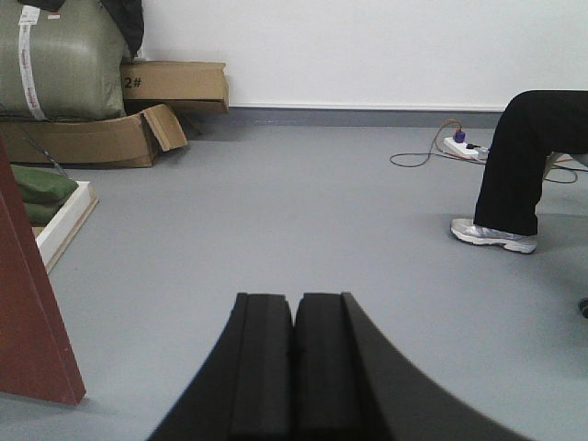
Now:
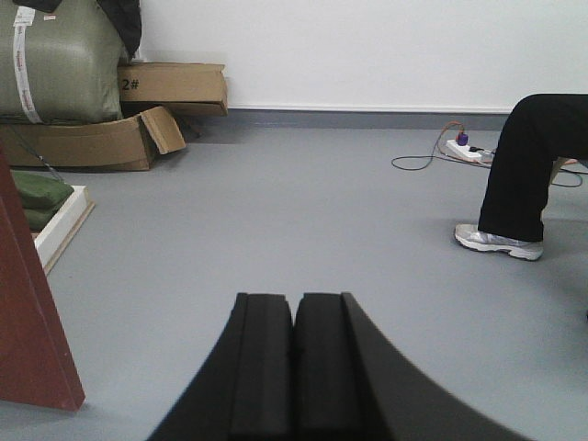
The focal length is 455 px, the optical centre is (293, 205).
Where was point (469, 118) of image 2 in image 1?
[466, 116]
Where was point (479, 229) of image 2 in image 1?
[474, 223]
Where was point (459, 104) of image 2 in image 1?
[457, 102]
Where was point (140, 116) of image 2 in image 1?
[142, 113]
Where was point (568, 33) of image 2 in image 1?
[563, 32]
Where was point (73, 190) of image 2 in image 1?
[77, 186]
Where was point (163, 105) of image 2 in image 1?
[165, 102]
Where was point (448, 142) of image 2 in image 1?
[446, 140]
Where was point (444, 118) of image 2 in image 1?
[441, 116]
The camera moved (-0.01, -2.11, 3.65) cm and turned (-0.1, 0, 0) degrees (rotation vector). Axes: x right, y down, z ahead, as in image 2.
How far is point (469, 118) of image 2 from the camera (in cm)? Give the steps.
Same point in image 1: (466, 116)
Lens distortion: small
Without the rotation = (466, 116) rotated by (0.1, 0, 0) degrees = (466, 115)
Disparity in x = 466 − 469 = -3 px, too small to triangulate
Depth ≈ 258.4 cm
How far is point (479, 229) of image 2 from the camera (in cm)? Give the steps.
Same point in image 1: (474, 223)
Lens distortion: small
Without the rotation = (474, 223) rotated by (0.1, 0, 0) degrees = (474, 222)
Disparity in y = 222 − 229 = -7 px, too small to triangulate
Depth ≈ 163.4 cm
